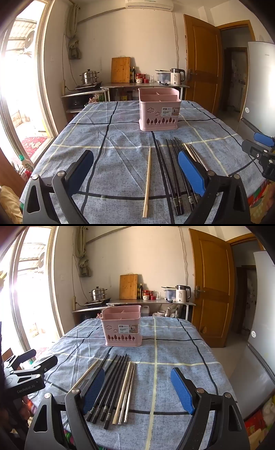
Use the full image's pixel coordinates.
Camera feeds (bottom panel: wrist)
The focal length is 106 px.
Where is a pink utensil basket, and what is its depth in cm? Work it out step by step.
Pixel: (121, 328)
Opposite edges: (102, 327), (139, 325)
Span in the image = √((139 - 102)² + (327 - 325)²) = 37 px
Physical span ≈ 14.0 cm
Depth = focal length × physical span / span in the image = 106 × 14.0 / 37 = 40.1 cm
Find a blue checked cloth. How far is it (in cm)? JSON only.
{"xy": [172, 350], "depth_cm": 35.9}
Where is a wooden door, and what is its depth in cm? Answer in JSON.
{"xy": [213, 291], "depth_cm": 110.0}
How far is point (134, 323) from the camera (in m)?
0.366
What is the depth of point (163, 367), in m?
0.291
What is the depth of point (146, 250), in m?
1.262
